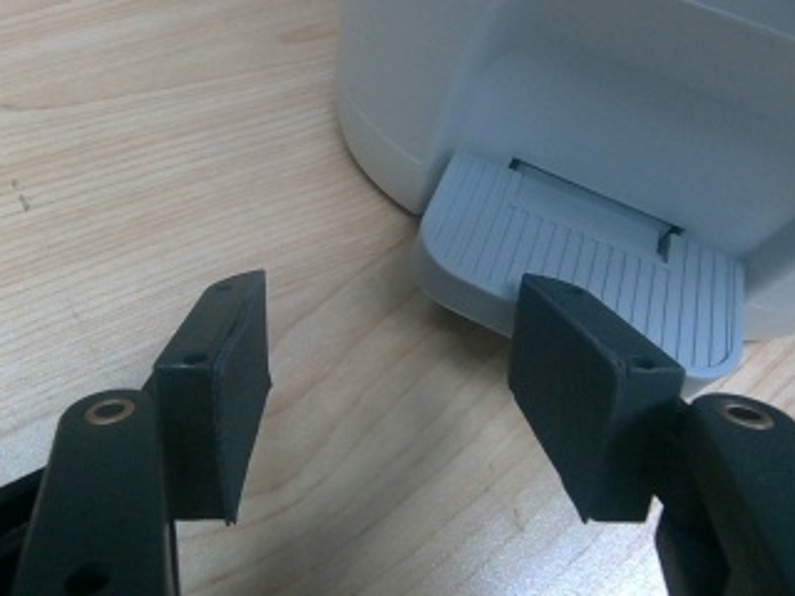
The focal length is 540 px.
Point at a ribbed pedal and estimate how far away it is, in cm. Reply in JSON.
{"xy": [585, 266], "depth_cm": 11.2}
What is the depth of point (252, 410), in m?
0.086
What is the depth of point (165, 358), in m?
0.071
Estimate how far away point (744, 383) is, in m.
0.135
